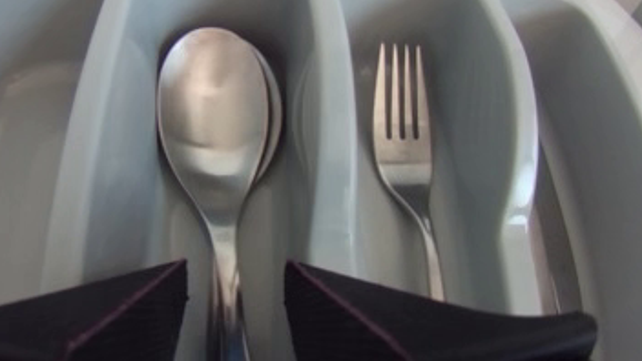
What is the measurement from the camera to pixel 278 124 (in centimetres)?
14.1

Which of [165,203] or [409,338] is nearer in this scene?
[409,338]

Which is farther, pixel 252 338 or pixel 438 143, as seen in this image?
pixel 438 143

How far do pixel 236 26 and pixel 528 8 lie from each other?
0.12 m

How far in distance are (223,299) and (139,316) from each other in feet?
0.21

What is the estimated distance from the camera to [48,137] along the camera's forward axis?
0.14 m

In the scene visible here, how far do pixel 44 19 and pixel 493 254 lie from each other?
186mm

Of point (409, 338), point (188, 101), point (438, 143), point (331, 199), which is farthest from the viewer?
point (438, 143)

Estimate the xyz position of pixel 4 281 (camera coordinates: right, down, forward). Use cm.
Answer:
(-11.2, 3.9, 11.5)

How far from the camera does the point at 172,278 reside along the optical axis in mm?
84

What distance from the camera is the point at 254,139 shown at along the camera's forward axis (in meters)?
0.14

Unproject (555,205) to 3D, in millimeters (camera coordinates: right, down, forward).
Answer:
(107, 12, 166)

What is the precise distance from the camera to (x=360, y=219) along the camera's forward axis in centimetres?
15.0

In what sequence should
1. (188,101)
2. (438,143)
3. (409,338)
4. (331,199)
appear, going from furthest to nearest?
(438,143), (188,101), (331,199), (409,338)

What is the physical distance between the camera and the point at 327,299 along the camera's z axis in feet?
0.23

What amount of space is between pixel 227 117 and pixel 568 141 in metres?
0.15

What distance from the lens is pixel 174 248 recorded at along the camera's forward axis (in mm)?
131

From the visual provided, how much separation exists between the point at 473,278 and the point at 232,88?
0.353 feet

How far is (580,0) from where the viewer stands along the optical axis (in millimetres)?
154

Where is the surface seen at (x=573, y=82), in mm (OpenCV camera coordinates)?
(120, -42, 164)

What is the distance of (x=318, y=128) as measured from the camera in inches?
4.48
